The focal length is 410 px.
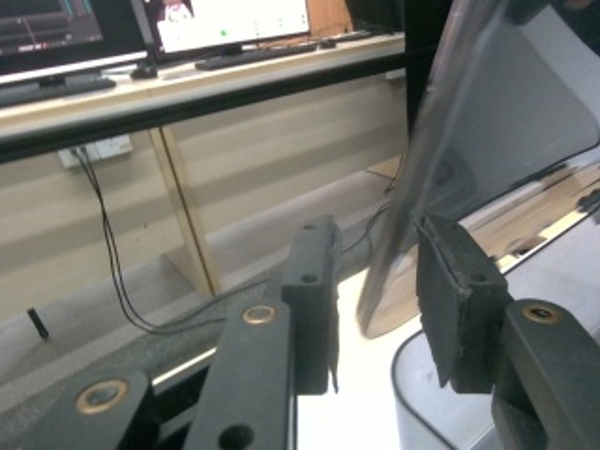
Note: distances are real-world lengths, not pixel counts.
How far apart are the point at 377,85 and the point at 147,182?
91.7 centimetres

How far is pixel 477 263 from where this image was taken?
7.1cm

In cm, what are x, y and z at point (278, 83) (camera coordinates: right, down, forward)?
(-4.8, -33.1, 95.9)

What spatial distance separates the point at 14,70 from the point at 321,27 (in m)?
1.106

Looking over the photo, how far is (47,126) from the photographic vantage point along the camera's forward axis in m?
0.773

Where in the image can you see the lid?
[503,120]

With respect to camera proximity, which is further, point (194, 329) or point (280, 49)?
point (280, 49)

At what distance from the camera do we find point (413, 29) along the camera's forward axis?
1.163 m

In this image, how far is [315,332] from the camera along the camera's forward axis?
85mm

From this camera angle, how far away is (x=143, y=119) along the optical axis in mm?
835

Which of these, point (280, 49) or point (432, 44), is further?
point (280, 49)

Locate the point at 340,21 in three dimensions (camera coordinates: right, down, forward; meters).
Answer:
(0.185, -0.916, 1.819)

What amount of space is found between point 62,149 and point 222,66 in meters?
0.723

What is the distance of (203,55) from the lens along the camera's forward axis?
149.7 centimetres

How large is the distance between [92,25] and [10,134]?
762mm

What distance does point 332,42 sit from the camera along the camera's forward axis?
1.569m

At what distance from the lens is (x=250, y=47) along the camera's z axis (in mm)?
1563

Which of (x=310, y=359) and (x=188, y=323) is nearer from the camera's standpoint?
(x=310, y=359)
